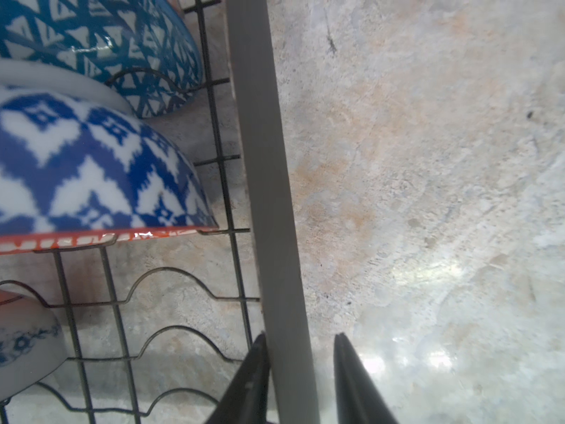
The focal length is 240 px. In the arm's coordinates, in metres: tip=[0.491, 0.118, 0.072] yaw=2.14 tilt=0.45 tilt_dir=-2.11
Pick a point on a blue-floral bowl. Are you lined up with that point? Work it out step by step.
Blue-floral bowl: pixel (84, 178)
Going straight down, the gripper lands at: (316, 293)
Offset right in the picture ≈ -0.047 m
Offset up in the picture ≈ 0.061 m
Picture right, in the arm's axes = (cos(yaw), sin(yaw)) = (cos(2.14), sin(2.14)) = (-0.539, 0.842)
Picture up, in the arm's axes = (-sin(yaw), cos(yaw)) = (-0.842, -0.539)
Move = offset right × picture right + offset up × picture up = -0.047 × (-0.539, 0.842) + 0.061 × (-0.842, -0.539) = (-0.026, -0.072) m
Target = tip + move = (0.491, 0.118) + (-0.026, -0.072) = (0.465, 0.046) m
Distance to move = √((-0.026)² + (-0.072)²) = 0.077 m
Lined up (within 0.02 m)? 0.077 ≥ 0.02, so no
